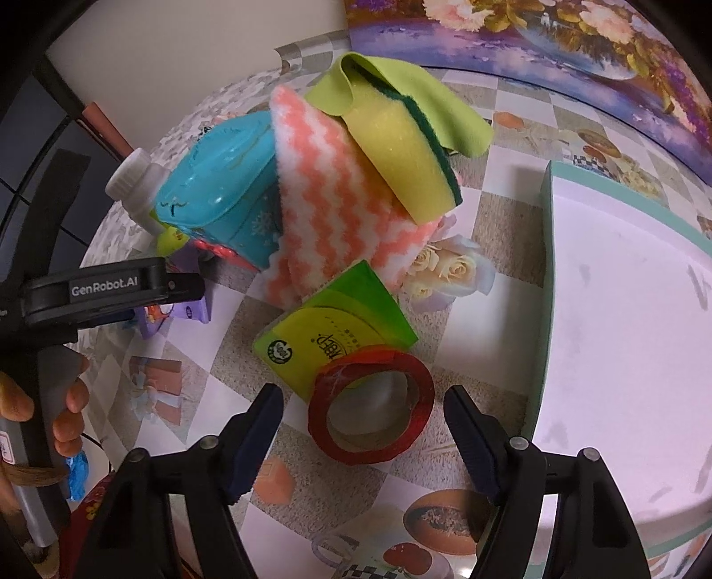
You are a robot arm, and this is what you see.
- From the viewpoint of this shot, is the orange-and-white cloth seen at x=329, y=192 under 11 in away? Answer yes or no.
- Yes
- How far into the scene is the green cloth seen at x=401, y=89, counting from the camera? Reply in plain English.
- Somewhere near 4.1 in.
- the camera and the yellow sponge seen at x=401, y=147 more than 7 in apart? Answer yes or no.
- No
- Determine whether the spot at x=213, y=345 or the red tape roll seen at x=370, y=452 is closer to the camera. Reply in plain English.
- Pretty sure it's the red tape roll seen at x=370, y=452.
